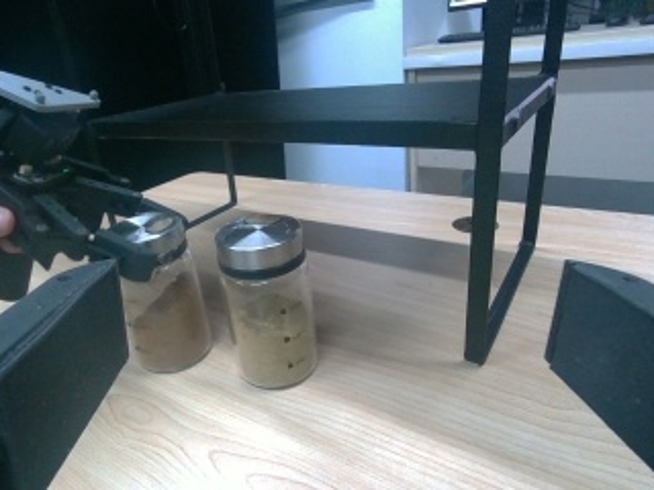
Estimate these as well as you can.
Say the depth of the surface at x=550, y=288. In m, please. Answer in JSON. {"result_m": 0.491}
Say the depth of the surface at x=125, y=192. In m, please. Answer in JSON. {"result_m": 0.389}
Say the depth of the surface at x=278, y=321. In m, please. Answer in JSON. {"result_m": 0.361}
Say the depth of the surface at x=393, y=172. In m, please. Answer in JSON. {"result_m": 1.850}
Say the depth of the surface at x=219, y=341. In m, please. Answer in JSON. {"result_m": 0.450}
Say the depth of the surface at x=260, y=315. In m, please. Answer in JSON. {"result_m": 0.358}
